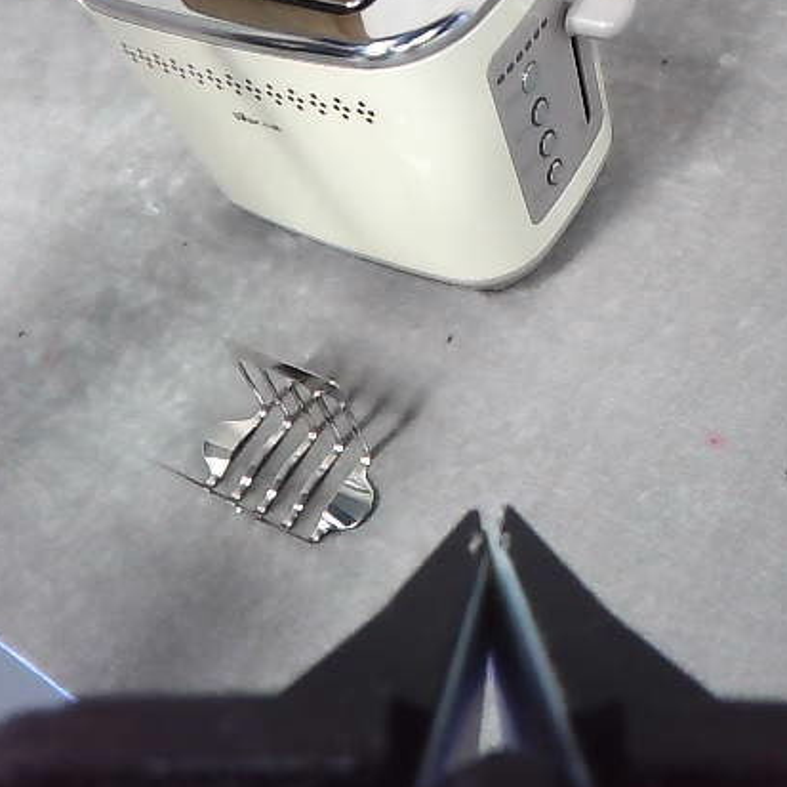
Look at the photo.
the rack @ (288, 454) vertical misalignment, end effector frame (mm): down by 145
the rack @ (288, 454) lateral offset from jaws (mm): left by 112
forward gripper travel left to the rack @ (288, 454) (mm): 320
